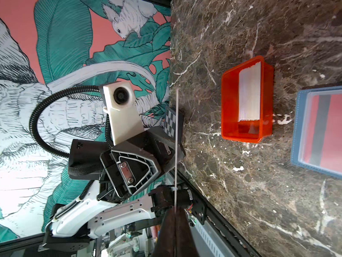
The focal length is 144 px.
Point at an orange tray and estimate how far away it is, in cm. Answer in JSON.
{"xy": [228, 100], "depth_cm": 31.3}
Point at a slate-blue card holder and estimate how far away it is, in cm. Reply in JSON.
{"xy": [296, 133], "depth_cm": 21.5}
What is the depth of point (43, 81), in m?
0.587
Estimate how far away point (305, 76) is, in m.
0.207
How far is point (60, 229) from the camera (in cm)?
34.2
